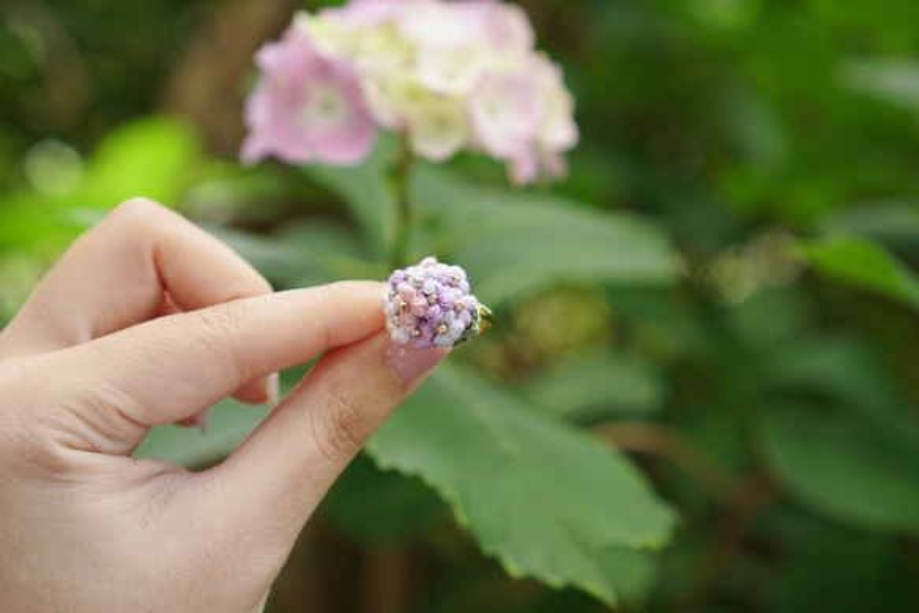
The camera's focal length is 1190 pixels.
* **which farther the stem at pixel (x=402, y=208) or the green leaf at pixel (x=522, y=479):** the stem
